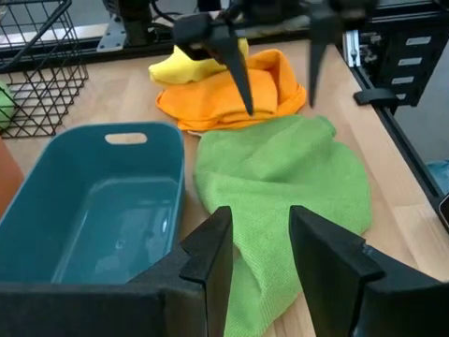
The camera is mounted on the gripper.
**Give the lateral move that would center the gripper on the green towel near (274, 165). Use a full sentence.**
The lateral shift required before the jaws line up with the green towel near (274, 165) is 3.4 cm to the right.

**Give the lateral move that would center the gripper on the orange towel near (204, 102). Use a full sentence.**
The lateral shift required before the jaws line up with the orange towel near (204, 102) is 5.1 cm to the left.

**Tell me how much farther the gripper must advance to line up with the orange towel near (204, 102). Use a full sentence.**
The approach-axis offset between the TCP and the orange towel near (204, 102) is 33.8 cm.

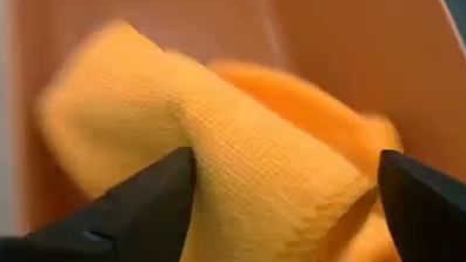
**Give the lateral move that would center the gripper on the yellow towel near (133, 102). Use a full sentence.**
The lateral shift required before the jaws line up with the yellow towel near (133, 102) is 5.0 cm to the left.

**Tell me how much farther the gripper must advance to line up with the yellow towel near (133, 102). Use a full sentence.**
The approach-axis offset between the TCP and the yellow towel near (133, 102) is 1.7 cm.

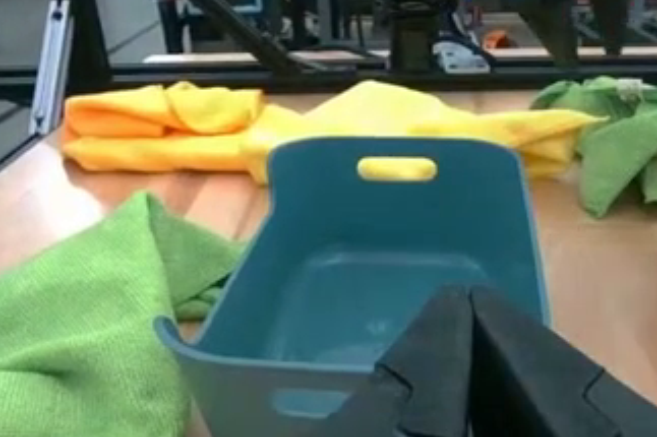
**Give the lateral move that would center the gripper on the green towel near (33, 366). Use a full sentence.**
The lateral shift required before the jaws line up with the green towel near (33, 366) is 17.3 cm to the left.

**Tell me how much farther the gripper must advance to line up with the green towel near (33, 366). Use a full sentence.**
The approach-axis offset between the TCP and the green towel near (33, 366) is 14.0 cm.

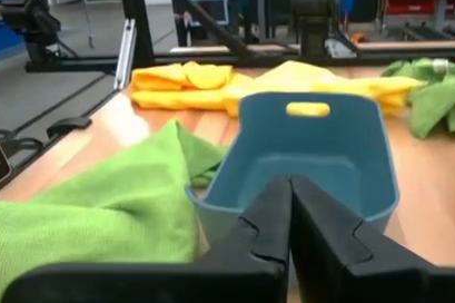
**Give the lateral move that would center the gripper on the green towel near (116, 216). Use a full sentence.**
The lateral shift required before the jaws line up with the green towel near (116, 216) is 12.4 cm to the left.

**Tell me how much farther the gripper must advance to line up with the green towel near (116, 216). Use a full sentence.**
The approach-axis offset between the TCP and the green towel near (116, 216) is 14.3 cm.

